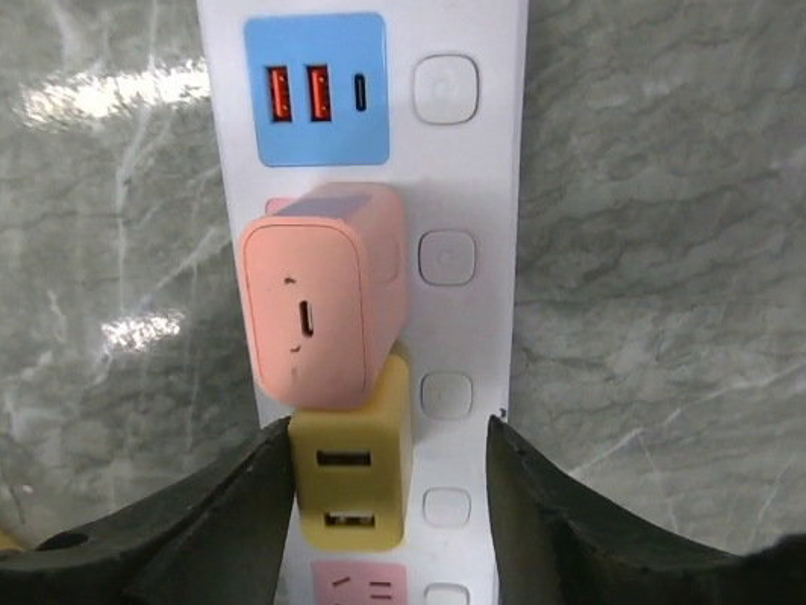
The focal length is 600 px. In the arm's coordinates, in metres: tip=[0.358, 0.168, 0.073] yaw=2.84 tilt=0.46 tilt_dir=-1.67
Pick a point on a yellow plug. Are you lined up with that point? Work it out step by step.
Yellow plug: at (353, 455)
Where the gripper would land: (388, 434)
Error right in the picture ≈ -0.005 m
Error up in the picture ≈ 0.003 m
Picture right, in the arm's axes = (cos(yaw), sin(yaw)) = (cos(2.84), sin(2.84)) = (-0.955, 0.297)
Picture up, in the arm's axes = (-sin(yaw), cos(yaw)) = (-0.297, -0.955)
Move = error right × picture right + error up × picture up = -0.005 × (-0.955, 0.297) + 0.003 × (-0.297, -0.955) = (0.004, -0.004) m
Goal = tip + move = (0.358, 0.168) + (0.004, -0.004) = (0.362, 0.164) m
Distance to move = √(0.004² + (-0.004)²) = 0.006 m
Lined up (within 0.02 m)? 0.006 < 0.02, so yes
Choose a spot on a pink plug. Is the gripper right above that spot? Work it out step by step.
Pink plug: at (318, 261)
Where the gripper would land: (388, 434)
Error right in the picture ≈ -0.011 m
Error up in the picture ≈ 0.048 m
Picture right, in the arm's axes = (cos(yaw), sin(yaw)) = (cos(2.84), sin(2.84)) = (-0.955, 0.297)
Picture up, in the arm's axes = (-sin(yaw), cos(yaw)) = (-0.297, -0.955)
Move = error right × picture right + error up × picture up = -0.011 × (-0.955, 0.297) + 0.048 × (-0.297, -0.955) = (-0.004, -0.049) m
Goal = tip + move = (0.358, 0.168) + (-0.004, -0.049) = (0.354, 0.119) m
Distance to move = √((-0.004)² + (-0.049)²) = 0.049 m
Lined up (within 0.02 m)? 0.049 ≥ 0.02, so no
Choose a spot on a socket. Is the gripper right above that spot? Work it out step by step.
Socket: at (359, 595)
Where the gripper would land: (388, 434)
Error right in the picture ≈ -0.017 m
Error up in the picture ≈ -0.088 m
Picture right, in the arm's axes = (cos(yaw), sin(yaw)) = (cos(2.84), sin(2.84)) = (-0.955, 0.297)
Picture up, in the arm's axes = (-sin(yaw), cos(yaw)) = (-0.297, -0.955)
Move = error right × picture right + error up × picture up = -0.017 × (-0.955, 0.297) + (-0.088) × (-0.297, -0.955) = (0.042, 0.079) m
Goal = tip + move = (0.358, 0.168) + (0.042, 0.079) = (0.400, 0.247) m
Distance to move = √(0.042² + 0.079²) = 0.089 m
Lined up (within 0.02 m)? 0.089 ≥ 0.02, so no
